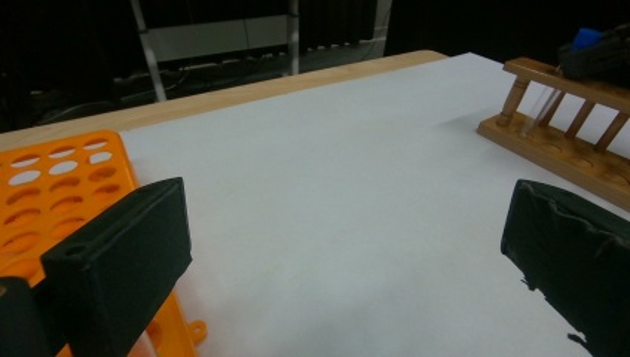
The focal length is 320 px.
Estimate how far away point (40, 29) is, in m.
1.338
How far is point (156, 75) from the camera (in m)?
1.519
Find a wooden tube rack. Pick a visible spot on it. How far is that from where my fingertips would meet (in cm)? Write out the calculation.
Where the fingertips would meet: at (342, 200), depth ≈ 11.4 cm
Wooden tube rack: at (580, 159), depth ≈ 32.3 cm
Ahead = object depth - fingertip depth = 32.3 - 11.4 = 20.9 cm
Right of the fingertips ≈ 25.8 cm
Down from the fingertips ≈ -2.7 cm
Total distance = √(ahead² + right² + down²) = √(20.9² + 25.8² + (-2.7)²) = 33.3 cm
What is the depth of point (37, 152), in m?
0.241
